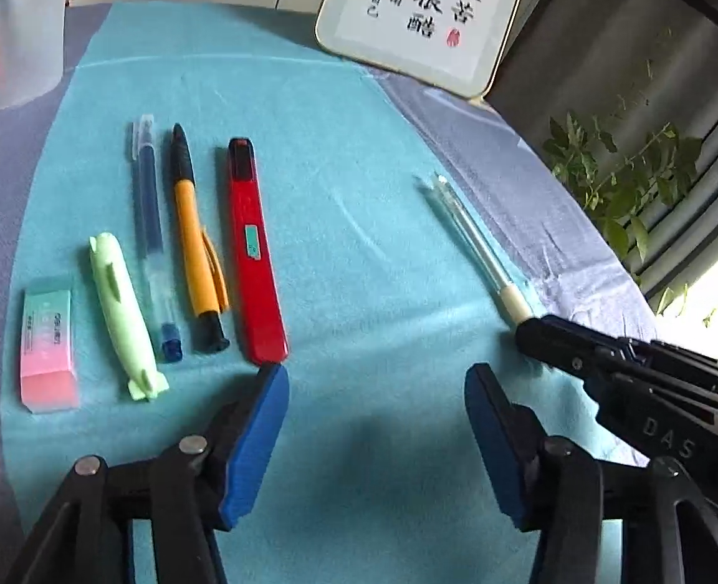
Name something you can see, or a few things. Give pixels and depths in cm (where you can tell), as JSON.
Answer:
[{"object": "red utility knife", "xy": [255, 249], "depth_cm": 14.8}, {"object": "pale green highlighter", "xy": [124, 316], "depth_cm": 10.8}, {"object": "blue gel pen", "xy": [154, 241], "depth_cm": 13.7}, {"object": "frosted pen cup", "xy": [18, 30]}]

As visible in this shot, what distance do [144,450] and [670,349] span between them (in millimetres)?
226

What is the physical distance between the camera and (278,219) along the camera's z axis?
17.0 centimetres

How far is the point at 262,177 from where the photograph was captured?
7.19 inches

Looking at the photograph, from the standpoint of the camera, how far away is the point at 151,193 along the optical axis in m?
0.149

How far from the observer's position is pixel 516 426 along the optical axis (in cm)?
8.4

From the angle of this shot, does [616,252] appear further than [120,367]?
Yes

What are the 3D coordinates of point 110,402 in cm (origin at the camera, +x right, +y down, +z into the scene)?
(-8.0, 3.6, 10.0)

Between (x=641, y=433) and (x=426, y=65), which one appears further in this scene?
(x=426, y=65)

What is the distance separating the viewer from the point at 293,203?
179mm

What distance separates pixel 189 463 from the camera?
7.1 centimetres

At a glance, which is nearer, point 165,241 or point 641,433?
point 641,433

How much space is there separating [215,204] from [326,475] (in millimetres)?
122

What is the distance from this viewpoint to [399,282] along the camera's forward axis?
0.564 ft

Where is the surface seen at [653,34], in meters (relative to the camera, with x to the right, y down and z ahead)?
(0.564, -0.496, 0.443)

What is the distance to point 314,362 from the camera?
136 mm

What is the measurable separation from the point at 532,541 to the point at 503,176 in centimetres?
25.3

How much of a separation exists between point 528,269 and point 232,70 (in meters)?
0.248
